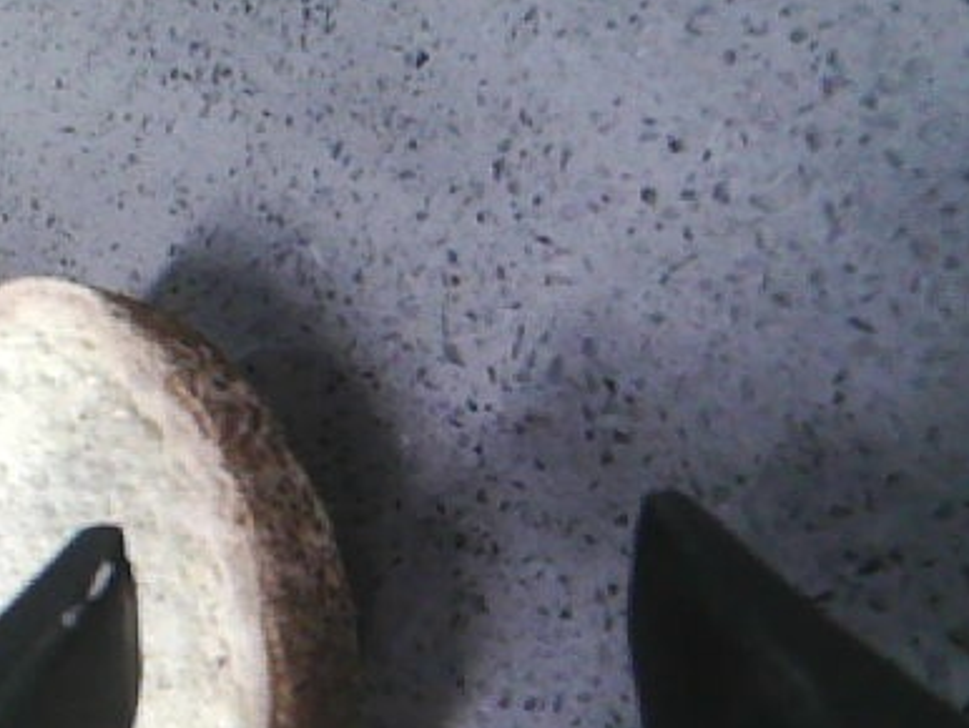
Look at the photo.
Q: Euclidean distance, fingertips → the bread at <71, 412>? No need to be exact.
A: 8 centimeters.
